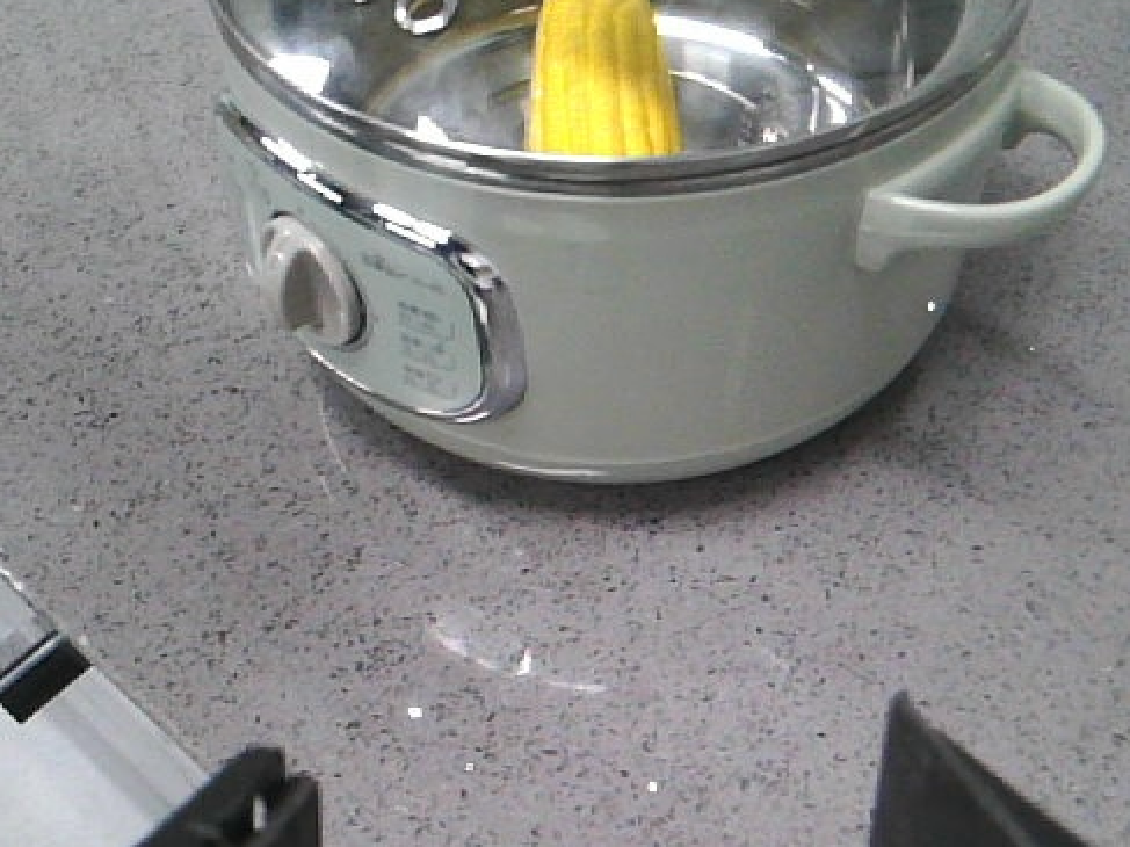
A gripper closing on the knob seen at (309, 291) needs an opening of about 38 millimeters.
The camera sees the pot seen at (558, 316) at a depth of 298 millimeters.
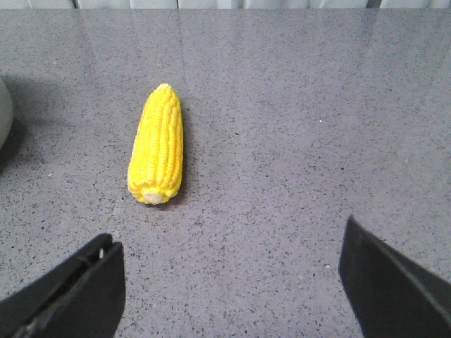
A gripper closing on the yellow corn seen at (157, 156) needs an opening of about 48 millimeters.
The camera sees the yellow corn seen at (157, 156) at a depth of 332 millimeters.
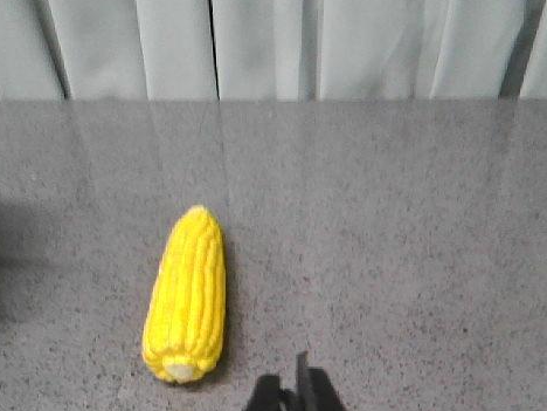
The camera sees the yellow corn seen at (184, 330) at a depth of 358 millimeters.
